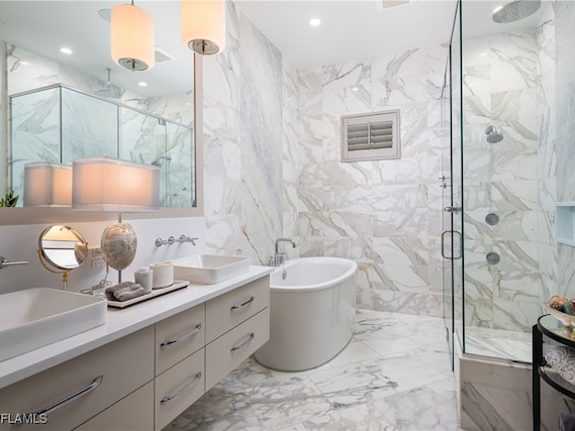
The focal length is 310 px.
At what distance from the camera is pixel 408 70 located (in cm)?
320

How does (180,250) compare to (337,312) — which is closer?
(180,250)

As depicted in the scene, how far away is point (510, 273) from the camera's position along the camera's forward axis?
6.36 feet

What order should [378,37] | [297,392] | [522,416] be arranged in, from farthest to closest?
[378,37] > [297,392] > [522,416]

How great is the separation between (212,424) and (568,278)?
2109mm

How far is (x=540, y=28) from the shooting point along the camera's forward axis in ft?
6.47

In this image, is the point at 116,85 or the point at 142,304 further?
the point at 116,85

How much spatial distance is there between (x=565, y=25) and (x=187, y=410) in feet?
10.6

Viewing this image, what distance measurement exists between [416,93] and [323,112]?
1.02 meters

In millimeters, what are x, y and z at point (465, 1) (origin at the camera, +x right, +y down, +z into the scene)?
(1097, -1319, 1856)

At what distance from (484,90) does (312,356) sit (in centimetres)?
218

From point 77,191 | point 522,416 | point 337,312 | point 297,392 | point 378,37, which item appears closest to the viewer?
point 77,191

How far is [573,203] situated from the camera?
1.72 metres

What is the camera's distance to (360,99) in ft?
11.2

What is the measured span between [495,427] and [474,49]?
2214mm

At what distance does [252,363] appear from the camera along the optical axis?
229cm

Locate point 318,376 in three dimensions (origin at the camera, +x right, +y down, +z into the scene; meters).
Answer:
(0.22, 1.09, 2.08)

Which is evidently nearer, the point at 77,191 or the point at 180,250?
the point at 77,191

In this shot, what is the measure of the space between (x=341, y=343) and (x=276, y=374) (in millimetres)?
593

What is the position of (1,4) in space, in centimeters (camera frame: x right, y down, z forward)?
(-103, -76, 116)

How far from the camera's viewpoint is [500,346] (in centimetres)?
167

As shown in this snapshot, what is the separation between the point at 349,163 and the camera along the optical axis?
3.48m

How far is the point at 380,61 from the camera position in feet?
10.9
